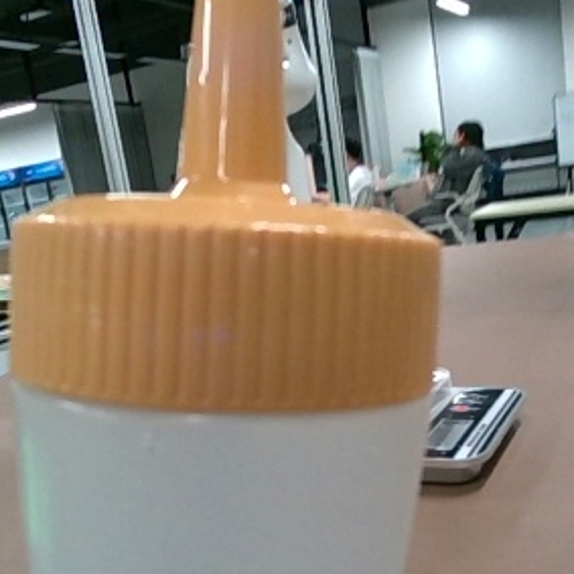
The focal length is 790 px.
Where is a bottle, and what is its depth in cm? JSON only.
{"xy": [224, 337], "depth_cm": 7.1}
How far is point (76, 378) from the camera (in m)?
0.075
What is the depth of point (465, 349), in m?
0.794
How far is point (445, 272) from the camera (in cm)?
134.3
